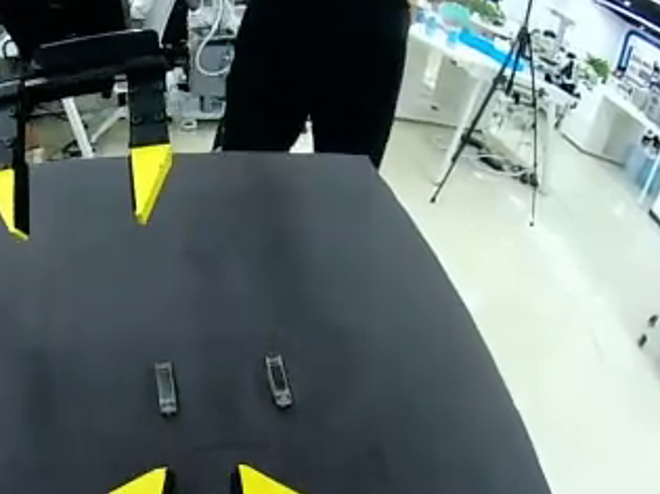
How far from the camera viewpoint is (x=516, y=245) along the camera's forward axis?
219.8cm

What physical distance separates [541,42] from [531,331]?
7.014ft

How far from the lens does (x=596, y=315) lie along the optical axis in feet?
6.374

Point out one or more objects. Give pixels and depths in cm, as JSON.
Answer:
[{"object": "small dark oblong optical module", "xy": [166, 390], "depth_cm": 35.4}]

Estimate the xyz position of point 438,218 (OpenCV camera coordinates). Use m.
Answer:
(0.555, -0.152, 2.203)

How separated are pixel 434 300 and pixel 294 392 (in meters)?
0.219

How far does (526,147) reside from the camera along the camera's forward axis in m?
3.302

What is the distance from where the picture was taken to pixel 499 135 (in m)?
3.361

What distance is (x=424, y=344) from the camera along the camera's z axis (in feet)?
1.526

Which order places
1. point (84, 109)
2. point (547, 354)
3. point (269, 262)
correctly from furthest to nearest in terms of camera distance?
point (84, 109), point (547, 354), point (269, 262)

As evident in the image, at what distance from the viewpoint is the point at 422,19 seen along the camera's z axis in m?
2.667

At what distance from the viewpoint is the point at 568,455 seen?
1.289 m

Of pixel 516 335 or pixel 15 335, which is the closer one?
pixel 15 335

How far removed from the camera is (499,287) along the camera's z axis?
1891mm

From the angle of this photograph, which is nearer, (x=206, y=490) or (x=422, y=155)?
(x=206, y=490)

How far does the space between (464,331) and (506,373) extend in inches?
46.95

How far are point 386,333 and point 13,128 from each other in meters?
0.391

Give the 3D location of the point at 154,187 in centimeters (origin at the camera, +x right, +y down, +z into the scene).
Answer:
(-8.5, -3.1, 20.6)
